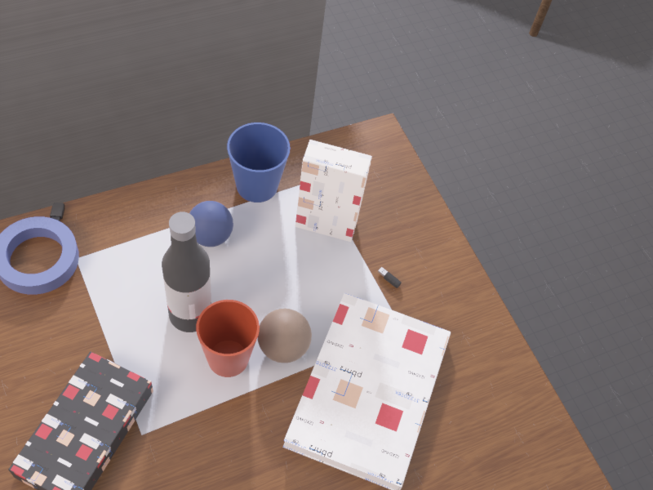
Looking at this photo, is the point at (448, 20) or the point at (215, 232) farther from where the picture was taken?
The point at (448, 20)
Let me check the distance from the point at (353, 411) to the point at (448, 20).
About 1867 mm
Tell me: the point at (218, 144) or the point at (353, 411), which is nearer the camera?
The point at (353, 411)
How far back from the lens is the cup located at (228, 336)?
About 1138 mm
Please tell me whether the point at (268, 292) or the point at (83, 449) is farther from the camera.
The point at (268, 292)
